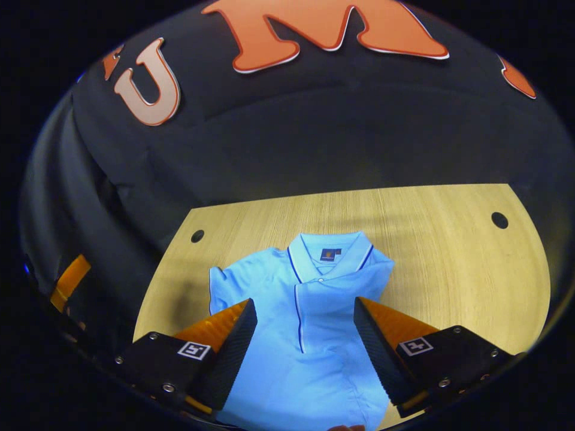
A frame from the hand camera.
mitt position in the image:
not visible
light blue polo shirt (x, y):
x=304, y=299
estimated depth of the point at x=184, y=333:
82 mm
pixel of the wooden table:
x=442, y=269
